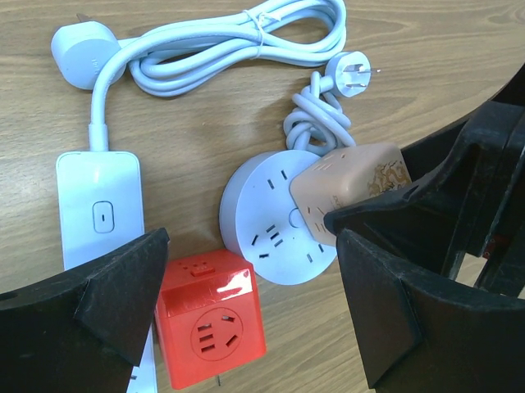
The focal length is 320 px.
- How far are the fingers' ends from the white power strip (millimetres)?
= 95
- Before grasping the red cube socket, should you move the gripper right?
= no
